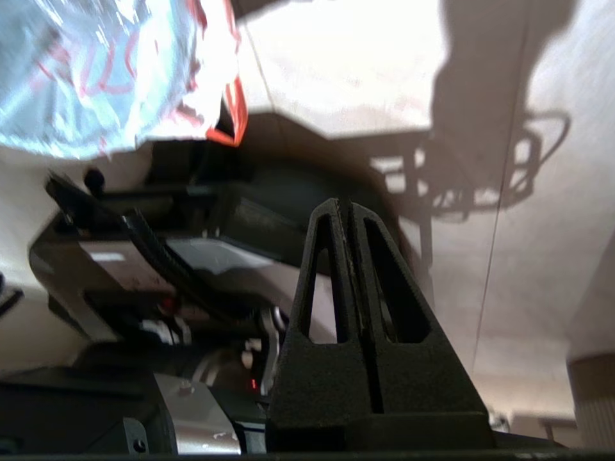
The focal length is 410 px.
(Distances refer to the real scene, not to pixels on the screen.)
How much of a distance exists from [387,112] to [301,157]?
14.3 cm

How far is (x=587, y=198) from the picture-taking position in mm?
565

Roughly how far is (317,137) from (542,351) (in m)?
0.686

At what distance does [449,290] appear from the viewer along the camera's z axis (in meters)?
0.775

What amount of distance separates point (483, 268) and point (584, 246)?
0.502 feet

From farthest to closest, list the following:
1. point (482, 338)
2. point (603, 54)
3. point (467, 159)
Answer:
1. point (482, 338)
2. point (467, 159)
3. point (603, 54)

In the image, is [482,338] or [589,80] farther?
[482,338]

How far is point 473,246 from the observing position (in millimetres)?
676

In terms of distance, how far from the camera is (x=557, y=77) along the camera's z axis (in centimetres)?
45.4

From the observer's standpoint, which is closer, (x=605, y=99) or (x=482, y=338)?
(x=605, y=99)

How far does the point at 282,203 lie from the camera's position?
0.442 meters

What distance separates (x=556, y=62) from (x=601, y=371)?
2.263 feet

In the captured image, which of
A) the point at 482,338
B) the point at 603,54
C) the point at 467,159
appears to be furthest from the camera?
the point at 482,338

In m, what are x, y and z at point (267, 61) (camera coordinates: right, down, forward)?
(-0.050, -0.206, 0.503)

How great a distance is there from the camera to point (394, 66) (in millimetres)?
482

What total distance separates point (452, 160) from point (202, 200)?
34.2 centimetres

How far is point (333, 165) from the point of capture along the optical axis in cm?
60.6

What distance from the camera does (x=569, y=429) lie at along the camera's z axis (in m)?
1.134

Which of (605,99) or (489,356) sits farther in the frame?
(489,356)

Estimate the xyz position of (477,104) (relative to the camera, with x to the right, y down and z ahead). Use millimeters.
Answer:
(204, -153, 496)

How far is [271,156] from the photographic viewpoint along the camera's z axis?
614 mm

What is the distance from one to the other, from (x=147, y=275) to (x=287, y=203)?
0.565ft

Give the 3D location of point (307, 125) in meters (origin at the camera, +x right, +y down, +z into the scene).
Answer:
(-0.001, -0.143, 0.564)
